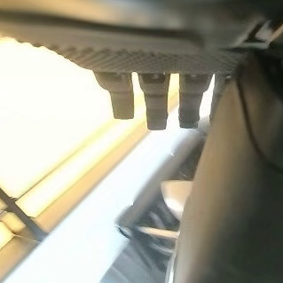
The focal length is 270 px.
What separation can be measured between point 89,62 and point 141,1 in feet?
0.11

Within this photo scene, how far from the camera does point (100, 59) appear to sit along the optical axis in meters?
0.08

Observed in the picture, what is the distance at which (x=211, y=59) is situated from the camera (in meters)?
0.07

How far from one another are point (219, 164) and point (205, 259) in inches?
1.24

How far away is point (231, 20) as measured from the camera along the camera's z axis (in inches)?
2.08

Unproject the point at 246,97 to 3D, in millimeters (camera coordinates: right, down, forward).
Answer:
(23, -10, 57)

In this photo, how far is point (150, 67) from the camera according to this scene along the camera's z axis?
0.08 m

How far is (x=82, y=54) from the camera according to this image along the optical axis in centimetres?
7.8

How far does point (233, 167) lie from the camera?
61 millimetres

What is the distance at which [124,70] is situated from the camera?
0.284 feet

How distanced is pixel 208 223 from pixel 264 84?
4.1 centimetres

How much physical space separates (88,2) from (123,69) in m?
0.03

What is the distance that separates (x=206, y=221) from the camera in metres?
0.07

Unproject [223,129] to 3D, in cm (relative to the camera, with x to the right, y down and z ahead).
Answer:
(2.1, -0.3, 6.6)

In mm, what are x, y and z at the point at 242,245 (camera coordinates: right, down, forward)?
(26, 27, 66)

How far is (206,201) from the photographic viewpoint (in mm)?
74
